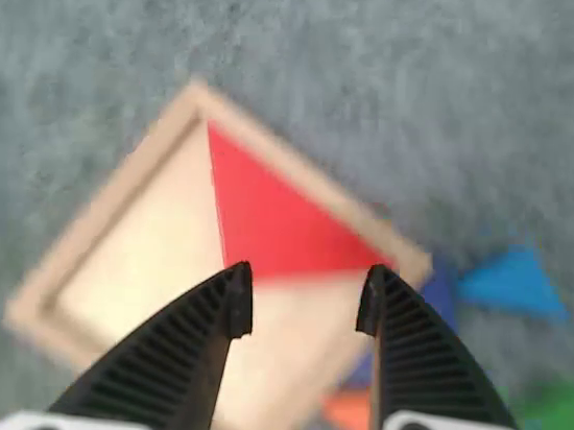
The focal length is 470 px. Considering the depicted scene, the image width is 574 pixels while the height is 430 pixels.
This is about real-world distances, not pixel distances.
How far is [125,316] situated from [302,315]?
0.073m

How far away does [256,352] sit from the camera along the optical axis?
0.199m

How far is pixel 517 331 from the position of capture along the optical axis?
20.4 centimetres

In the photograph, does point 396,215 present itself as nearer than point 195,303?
No

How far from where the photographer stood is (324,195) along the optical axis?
188 mm

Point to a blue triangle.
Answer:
[509,281]

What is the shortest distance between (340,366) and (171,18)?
0.161 m

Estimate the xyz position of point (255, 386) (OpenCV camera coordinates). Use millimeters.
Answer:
(-13, 72, 199)

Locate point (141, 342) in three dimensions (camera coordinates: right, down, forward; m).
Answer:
(-0.029, 0.026, 0.095)

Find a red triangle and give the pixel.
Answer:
(272,219)

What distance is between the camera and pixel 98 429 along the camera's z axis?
2.87 inches

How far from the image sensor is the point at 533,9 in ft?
0.638

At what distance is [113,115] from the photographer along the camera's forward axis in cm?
19.2

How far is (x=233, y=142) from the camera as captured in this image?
0.614 feet

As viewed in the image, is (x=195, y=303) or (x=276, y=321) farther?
(x=276, y=321)

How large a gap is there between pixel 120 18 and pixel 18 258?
0.107 meters

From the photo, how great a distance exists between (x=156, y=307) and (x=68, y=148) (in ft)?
0.244

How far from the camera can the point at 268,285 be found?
197mm
